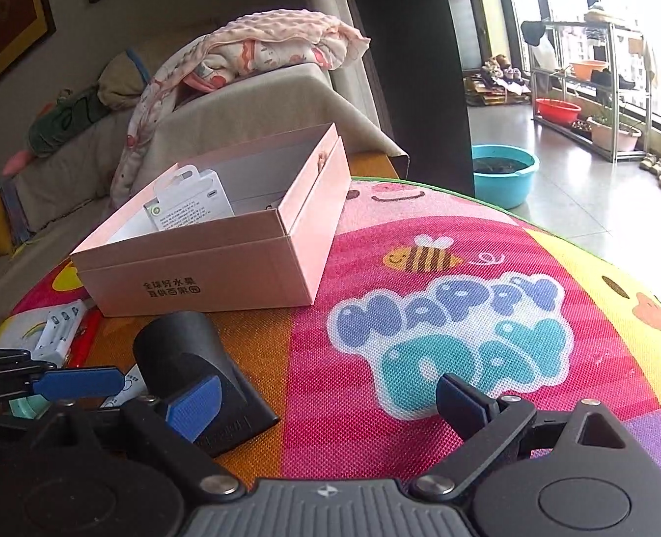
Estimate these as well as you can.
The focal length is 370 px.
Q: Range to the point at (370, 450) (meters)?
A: 0.138 m
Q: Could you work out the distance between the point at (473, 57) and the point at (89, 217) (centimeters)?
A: 341.5 cm
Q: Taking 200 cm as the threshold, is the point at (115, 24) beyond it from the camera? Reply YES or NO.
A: NO
